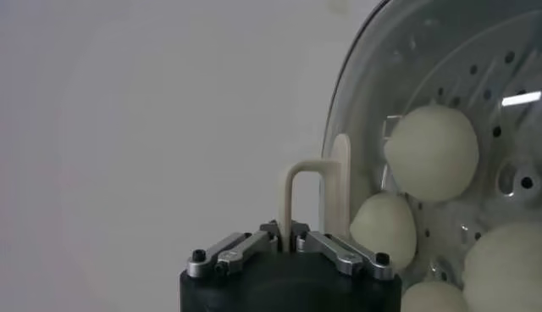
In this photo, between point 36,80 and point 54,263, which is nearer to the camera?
point 36,80

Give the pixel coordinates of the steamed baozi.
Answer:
(430, 153)

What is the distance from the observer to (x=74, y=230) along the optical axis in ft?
1.678

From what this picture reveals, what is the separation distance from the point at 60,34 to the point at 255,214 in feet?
1.495

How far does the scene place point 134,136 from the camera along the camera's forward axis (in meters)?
0.491

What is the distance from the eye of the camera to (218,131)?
0.512m

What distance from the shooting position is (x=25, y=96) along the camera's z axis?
1.548ft

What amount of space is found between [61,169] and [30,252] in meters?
0.166

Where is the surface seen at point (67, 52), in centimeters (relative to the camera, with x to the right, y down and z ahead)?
(-34.9, -17.8, 46.8)

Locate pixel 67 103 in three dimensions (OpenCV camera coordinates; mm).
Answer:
(-356, -94, 478)

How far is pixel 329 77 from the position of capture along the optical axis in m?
0.513

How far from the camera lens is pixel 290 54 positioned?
1.649 feet

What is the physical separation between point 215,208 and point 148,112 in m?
0.209

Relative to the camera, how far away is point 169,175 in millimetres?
514

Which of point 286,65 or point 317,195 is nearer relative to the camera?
point 286,65

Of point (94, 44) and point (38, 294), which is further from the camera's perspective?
point (38, 294)

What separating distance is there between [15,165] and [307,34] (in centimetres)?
57.0

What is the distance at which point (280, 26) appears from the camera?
498mm
